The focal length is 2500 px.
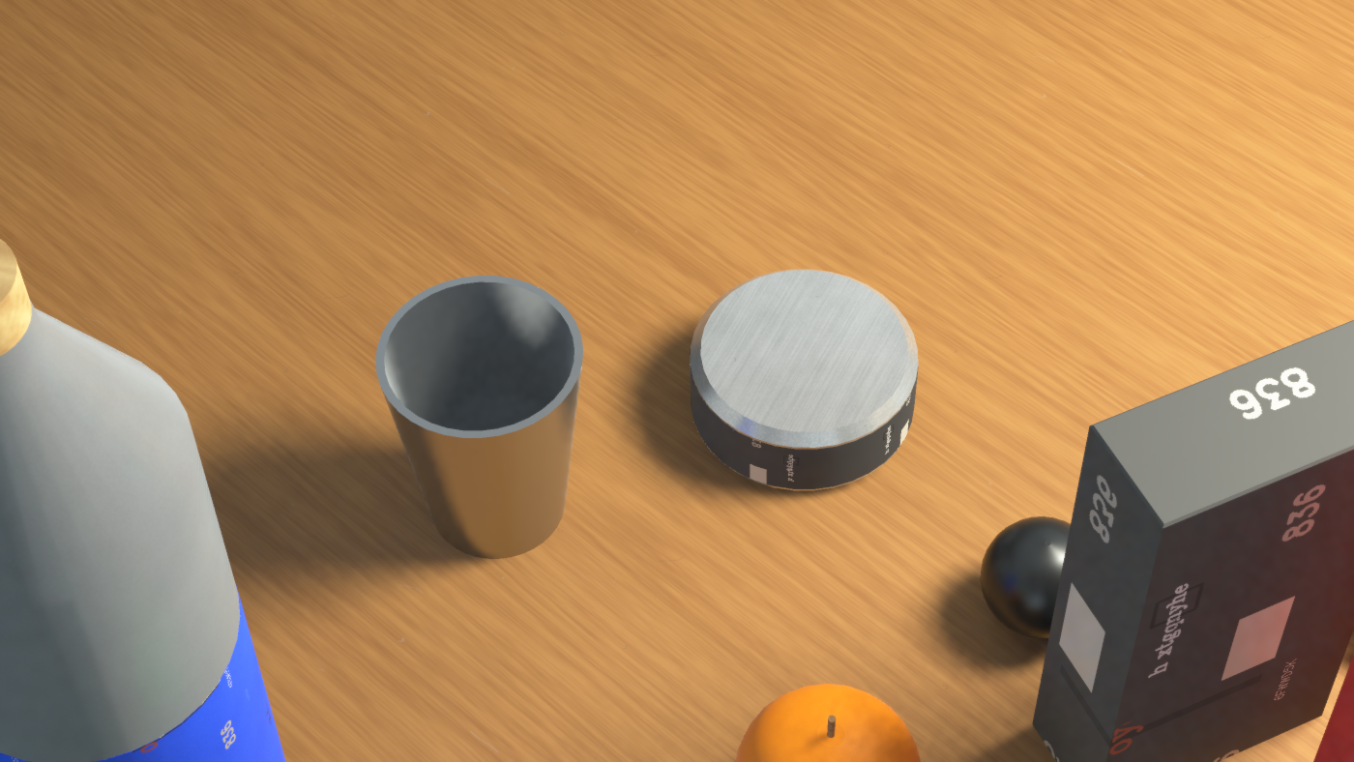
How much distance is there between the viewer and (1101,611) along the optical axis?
0.774 m

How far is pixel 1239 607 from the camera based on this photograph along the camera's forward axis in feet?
2.533

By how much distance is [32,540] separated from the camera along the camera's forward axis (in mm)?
621

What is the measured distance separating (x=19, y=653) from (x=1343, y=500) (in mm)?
385

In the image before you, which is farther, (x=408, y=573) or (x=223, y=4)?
(x=223, y=4)

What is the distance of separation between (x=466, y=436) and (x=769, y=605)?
136mm

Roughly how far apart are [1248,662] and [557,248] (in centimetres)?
33.9

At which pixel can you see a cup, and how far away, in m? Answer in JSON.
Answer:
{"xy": [480, 383], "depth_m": 0.916}

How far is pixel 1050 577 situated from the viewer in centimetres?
86.0

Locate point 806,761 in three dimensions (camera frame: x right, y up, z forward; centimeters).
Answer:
(4.1, -12.2, 79.9)

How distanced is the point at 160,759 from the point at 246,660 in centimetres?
4.0

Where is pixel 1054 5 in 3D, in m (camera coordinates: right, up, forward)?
(0.164, 0.163, 1.088)

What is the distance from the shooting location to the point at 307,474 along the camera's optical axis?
94.0 cm

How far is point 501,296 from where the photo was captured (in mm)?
885

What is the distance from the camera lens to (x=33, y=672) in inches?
25.64

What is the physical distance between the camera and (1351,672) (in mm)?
764

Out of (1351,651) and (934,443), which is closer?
(1351,651)
